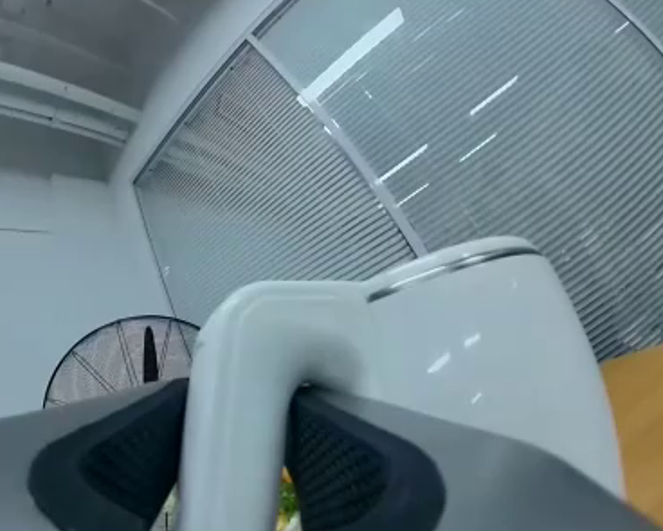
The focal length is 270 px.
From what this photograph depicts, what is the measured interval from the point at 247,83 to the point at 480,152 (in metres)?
0.90

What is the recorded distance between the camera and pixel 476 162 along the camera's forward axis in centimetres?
73.1

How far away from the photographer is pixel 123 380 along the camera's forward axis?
671 mm

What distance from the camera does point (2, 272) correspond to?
24.54 inches

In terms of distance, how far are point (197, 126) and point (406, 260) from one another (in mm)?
1067

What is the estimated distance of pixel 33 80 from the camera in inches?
22.84

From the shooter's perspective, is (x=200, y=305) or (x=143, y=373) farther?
(x=200, y=305)

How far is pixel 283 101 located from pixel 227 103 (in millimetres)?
293

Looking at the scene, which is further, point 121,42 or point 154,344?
point 121,42

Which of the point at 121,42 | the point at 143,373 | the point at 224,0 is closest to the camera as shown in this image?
the point at 143,373

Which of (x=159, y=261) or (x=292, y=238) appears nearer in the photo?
(x=292, y=238)

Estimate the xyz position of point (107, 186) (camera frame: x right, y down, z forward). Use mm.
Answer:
(-1435, -513, 1316)

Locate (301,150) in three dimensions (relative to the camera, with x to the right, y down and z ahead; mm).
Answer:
(-89, -401, 901)

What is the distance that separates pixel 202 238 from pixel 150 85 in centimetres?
108.4

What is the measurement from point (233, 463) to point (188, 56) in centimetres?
166.6

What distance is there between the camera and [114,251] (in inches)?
46.86

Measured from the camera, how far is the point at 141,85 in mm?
1182

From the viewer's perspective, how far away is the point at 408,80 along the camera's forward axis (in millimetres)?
768

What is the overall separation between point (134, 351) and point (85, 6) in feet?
6.83

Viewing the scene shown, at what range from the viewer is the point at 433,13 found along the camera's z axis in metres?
0.71

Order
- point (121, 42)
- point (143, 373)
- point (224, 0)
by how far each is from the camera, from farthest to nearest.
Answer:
point (121, 42) → point (224, 0) → point (143, 373)

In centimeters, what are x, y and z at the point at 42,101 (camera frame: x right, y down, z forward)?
(-141.3, -84.8, 71.2)

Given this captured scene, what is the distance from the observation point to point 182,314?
1.13 m
